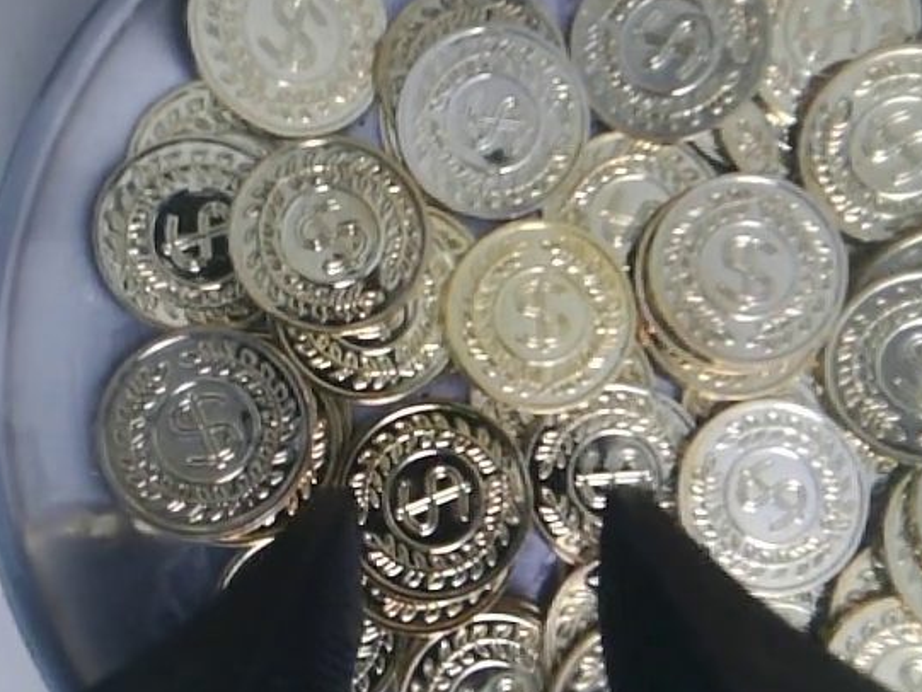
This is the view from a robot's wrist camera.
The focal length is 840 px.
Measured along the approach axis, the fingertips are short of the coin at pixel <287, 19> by 48 mm.
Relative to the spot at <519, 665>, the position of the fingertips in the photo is higher.
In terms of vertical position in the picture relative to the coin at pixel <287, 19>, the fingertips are further down.
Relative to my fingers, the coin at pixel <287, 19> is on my left.
